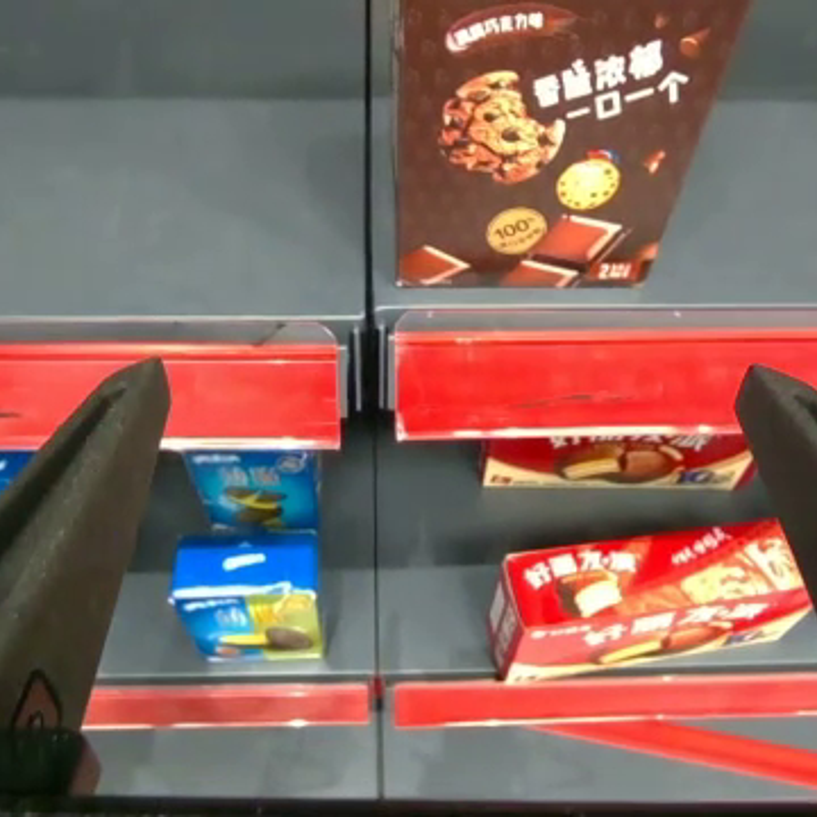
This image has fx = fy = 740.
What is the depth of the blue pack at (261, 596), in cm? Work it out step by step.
Real size ≈ 9.7 cm
Edges: (171, 599), (316, 595)
Size in pixels = √((316 − 171)² + (599 − 595)²) = 145 px
Depth = focal length × real size / size in pixels = 740 × 9.7 / 145 = 49.5 cm
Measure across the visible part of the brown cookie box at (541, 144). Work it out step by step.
Real size ≈ 8.9 cm
Edges: (396, 144), (695, 144)
Size in pixels = 695 − 396 = 299 px
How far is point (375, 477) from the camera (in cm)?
70.0
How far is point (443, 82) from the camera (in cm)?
20.2
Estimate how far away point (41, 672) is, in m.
0.079
